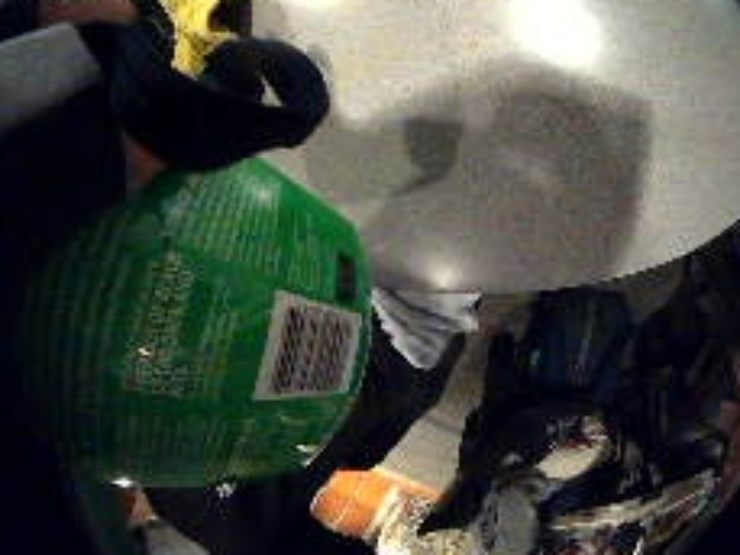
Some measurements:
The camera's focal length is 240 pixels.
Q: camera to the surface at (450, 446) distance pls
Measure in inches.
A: 69.1 inches from the camera.
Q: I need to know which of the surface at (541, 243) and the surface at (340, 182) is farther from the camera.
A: The surface at (340, 182), it's more distant.
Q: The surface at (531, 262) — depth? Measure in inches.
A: It's 4.0 inches away.
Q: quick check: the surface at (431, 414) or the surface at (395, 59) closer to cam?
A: The surface at (395, 59), by the look of it.
